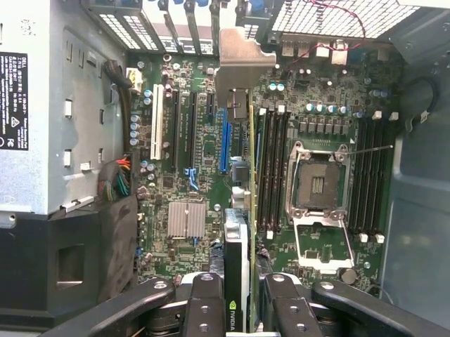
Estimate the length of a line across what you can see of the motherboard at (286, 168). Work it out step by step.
Real size ≈ 30.5 cm
Opposite edges: (140, 168), (390, 168)
Size in the image = 390 - 140 = 250 px
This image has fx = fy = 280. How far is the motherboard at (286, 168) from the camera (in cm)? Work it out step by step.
Depth = focal length × real size / size in the image = 280 × 30.5 / 250 = 34.2 cm
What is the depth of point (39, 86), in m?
0.185
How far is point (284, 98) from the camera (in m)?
0.330
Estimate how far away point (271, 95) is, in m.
0.330
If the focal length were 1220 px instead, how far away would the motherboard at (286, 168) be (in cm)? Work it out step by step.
Depth = focal length × real size / size in the image = 1220 × 30.5 / 250 = 148.8 cm
